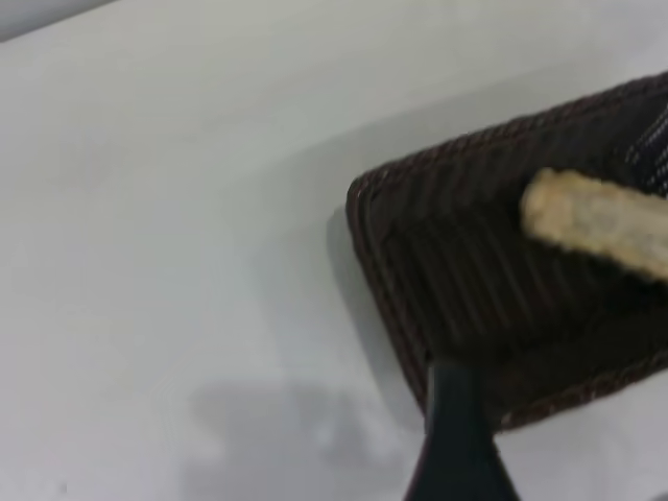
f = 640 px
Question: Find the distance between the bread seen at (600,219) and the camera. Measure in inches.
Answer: 19.8in

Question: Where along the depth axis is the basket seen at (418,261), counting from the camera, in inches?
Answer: 20.7in

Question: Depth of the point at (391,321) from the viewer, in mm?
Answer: 427mm

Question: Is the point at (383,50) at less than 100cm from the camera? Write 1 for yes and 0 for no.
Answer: 1

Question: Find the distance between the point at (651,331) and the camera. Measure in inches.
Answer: 18.7in

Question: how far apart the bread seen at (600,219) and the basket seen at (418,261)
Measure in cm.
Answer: 14.5cm

